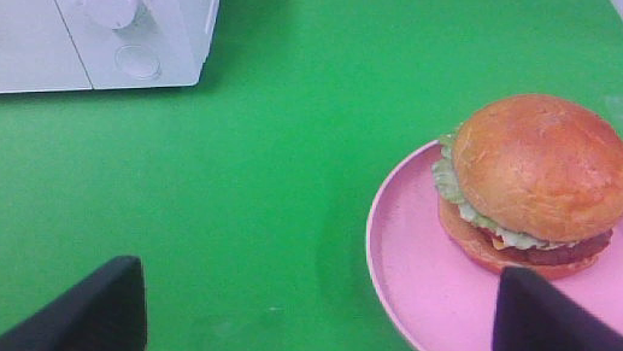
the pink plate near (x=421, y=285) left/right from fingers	right by 2.6 in
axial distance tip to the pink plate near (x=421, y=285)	8.9 in
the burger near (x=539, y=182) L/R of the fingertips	right
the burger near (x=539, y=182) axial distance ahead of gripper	7.6 in
